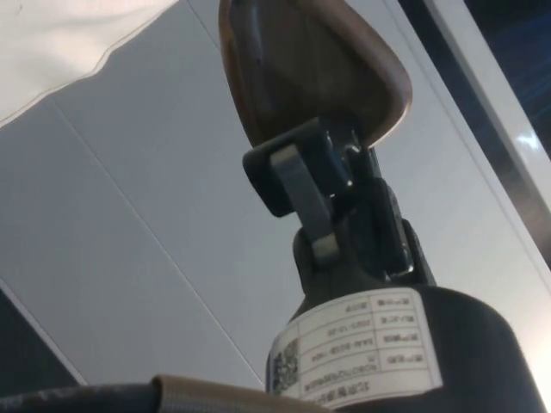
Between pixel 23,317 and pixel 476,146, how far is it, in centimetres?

roughly 123.5 centimetres

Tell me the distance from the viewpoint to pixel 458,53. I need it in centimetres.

roughly 159.8 centimetres

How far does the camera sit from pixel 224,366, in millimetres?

roughly 1434 millimetres

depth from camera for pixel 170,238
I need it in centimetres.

roughly 133.7 centimetres

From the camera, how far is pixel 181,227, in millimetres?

roughly 1327 millimetres

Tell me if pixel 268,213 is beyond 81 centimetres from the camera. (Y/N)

Y

